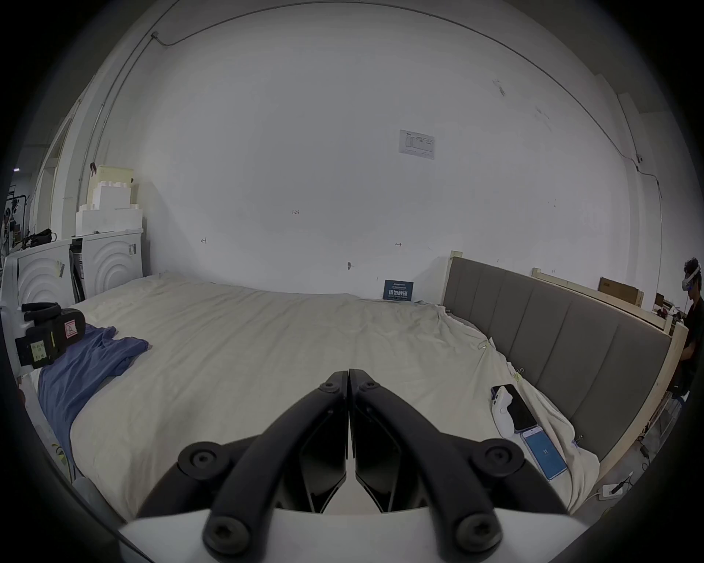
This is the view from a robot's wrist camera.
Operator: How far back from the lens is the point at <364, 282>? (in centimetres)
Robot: Somewhere near 121.6 cm.
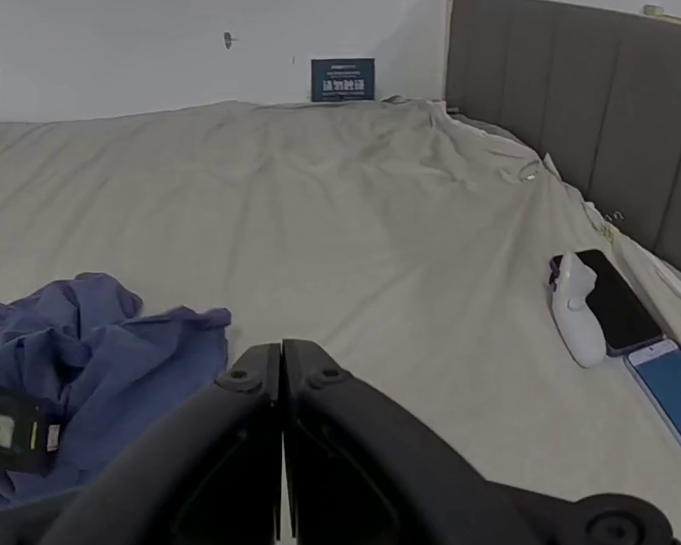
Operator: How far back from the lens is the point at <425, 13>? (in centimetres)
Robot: Somewhere near 110.4 cm.
